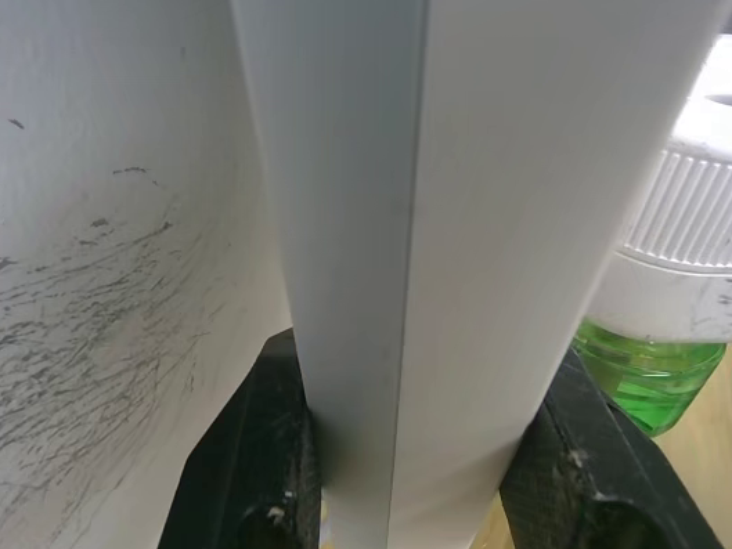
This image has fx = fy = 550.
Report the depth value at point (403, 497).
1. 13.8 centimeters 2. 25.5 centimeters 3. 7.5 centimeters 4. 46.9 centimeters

3. 7.5 centimeters

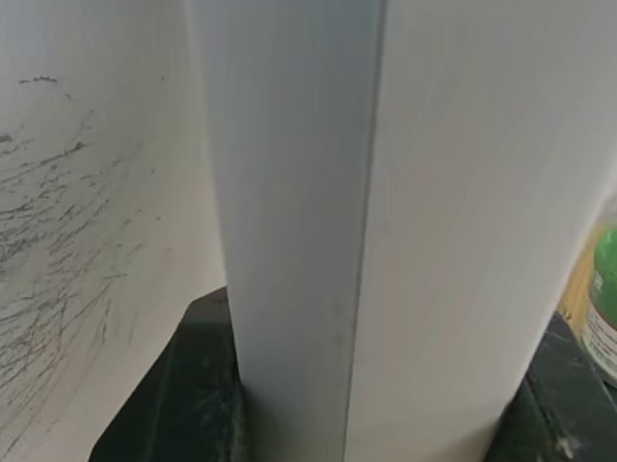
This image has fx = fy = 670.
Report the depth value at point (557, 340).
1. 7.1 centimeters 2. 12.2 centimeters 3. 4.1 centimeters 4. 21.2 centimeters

1. 7.1 centimeters

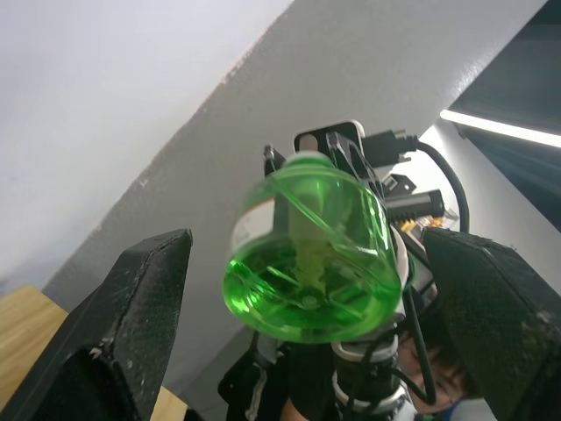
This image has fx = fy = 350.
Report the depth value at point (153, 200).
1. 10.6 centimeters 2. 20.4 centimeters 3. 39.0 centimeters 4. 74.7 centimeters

4. 74.7 centimeters

